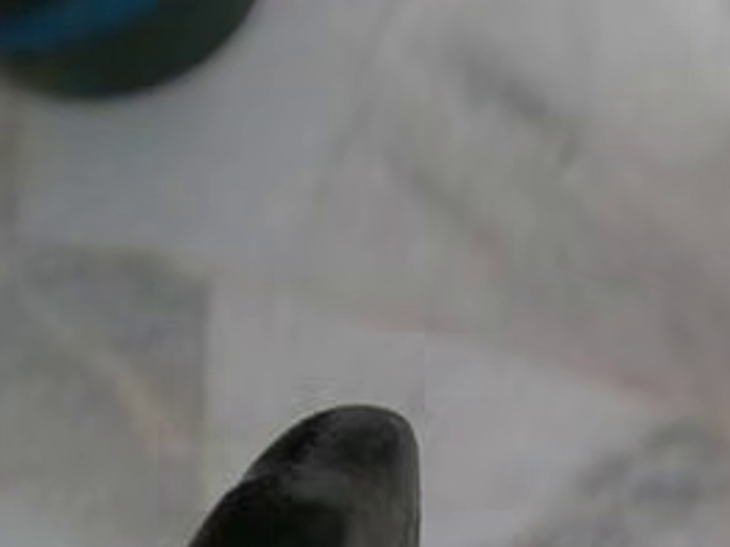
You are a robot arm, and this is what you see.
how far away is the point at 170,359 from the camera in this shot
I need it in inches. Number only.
28.4
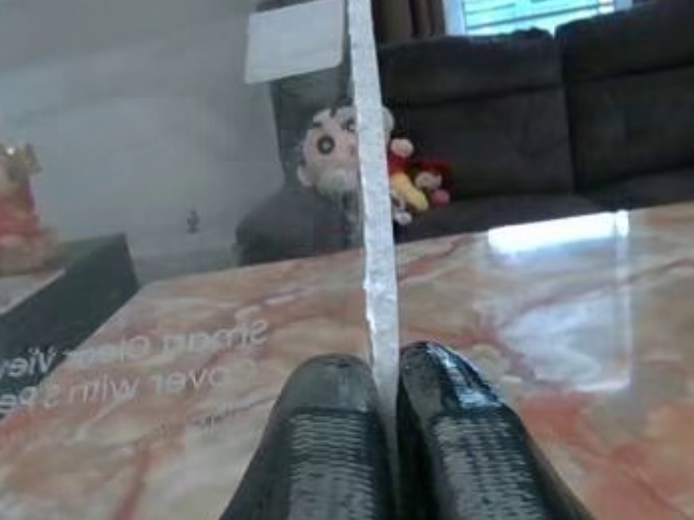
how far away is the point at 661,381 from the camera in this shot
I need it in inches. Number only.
17.1
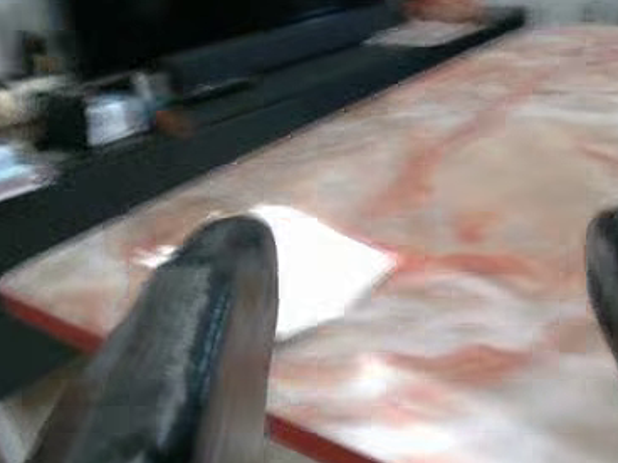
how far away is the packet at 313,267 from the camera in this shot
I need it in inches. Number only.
14.6
